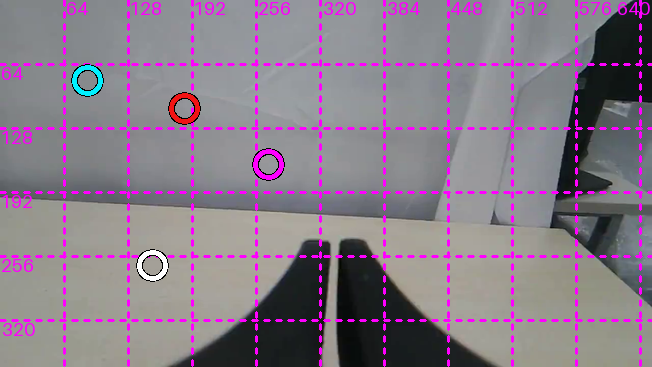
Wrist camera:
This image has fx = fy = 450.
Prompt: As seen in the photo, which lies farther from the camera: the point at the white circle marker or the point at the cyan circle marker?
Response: Checking the point at the white circle marker against the point at the cyan circle marker, the farther from the camera turns out to be the point at the cyan circle marker.

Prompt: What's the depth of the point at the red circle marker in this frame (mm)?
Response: The point at the red circle marker appears at a camera distance of 685 millimetres.

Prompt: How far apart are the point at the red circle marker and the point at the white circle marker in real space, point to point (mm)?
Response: Between the point at the red circle marker and the point at the white circle marker, the distance is 247 millimetres.

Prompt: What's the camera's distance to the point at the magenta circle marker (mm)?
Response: The distance from the camera to the point at the magenta circle marker is 726 millimetres.

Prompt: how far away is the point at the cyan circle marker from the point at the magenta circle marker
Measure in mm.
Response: Measured in 3D, the distance from the point at the magenta circle marker to the point at the cyan circle marker is 286 millimetres.

